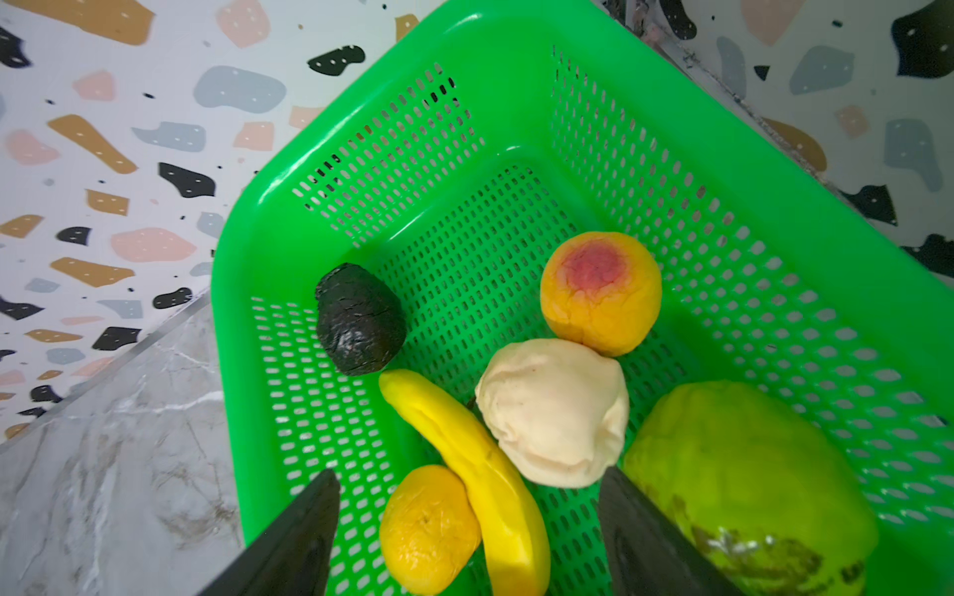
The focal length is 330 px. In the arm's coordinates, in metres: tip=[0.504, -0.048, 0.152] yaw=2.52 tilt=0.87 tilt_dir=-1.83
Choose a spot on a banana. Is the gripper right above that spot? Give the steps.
Banana: pixel (501, 501)
Where the gripper would land: (523, 459)
Error right in the picture ≈ -0.018 m
Error up in the picture ≈ -0.021 m
Picture right, in the arm's axes = (cos(yaw), sin(yaw)) = (cos(2.52), sin(2.52)) = (-0.813, 0.582)
Picture up, in the arm's axes = (-sin(yaw), cos(yaw)) = (-0.582, -0.813)
Move = error right × picture right + error up × picture up = -0.018 × (-0.813, 0.582) + (-0.021) × (-0.582, -0.813) = (0.027, 0.007) m
New position = tip + move = (0.504, -0.048) + (0.027, 0.007) = (0.531, -0.041) m
Distance to move = √(0.027² + 0.007²) = 0.028 m
Lined up (within 0.02 m)? 0.028 ≥ 0.02, so no
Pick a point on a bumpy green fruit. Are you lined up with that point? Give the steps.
Bumpy green fruit: pixel (747, 477)
Where the gripper would land: (523, 459)
Error right in the picture ≈ 0.079 m
Error up in the picture ≈ -0.001 m
Picture right, in the arm's axes = (cos(yaw), sin(yaw)) = (cos(2.52), sin(2.52)) = (-0.813, 0.582)
Picture up, in the arm's axes = (-sin(yaw), cos(yaw)) = (-0.582, -0.813)
Move = error right × picture right + error up × picture up = 0.079 × (-0.813, 0.582) + (-0.001) × (-0.582, -0.813) = (-0.064, 0.047) m
New position = tip + move = (0.504, -0.048) + (-0.064, 0.047) = (0.440, -0.001) m
Distance to move = √((-0.064)² + 0.047²) = 0.079 m
Lined up (within 0.02 m)? 0.079 ≥ 0.02, so no
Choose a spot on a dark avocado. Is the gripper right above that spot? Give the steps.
Dark avocado: pixel (362, 326)
Where the gripper would land: (523, 459)
Error right in the picture ≈ -0.101 m
Error up in the picture ≈ 0.069 m
Picture right, in the arm's axes = (cos(yaw), sin(yaw)) = (cos(2.52), sin(2.52)) = (-0.813, 0.582)
Picture up, in the arm's axes = (-sin(yaw), cos(yaw)) = (-0.582, -0.813)
Move = error right × picture right + error up × picture up = -0.101 × (-0.813, 0.582) + 0.069 × (-0.582, -0.813) = (0.042, -0.115) m
New position = tip + move = (0.504, -0.048) + (0.042, -0.115) = (0.546, -0.163) m
Distance to move = √(0.042² + (-0.115)²) = 0.122 m
Lined up (within 0.02 m)? 0.122 ≥ 0.02, so no
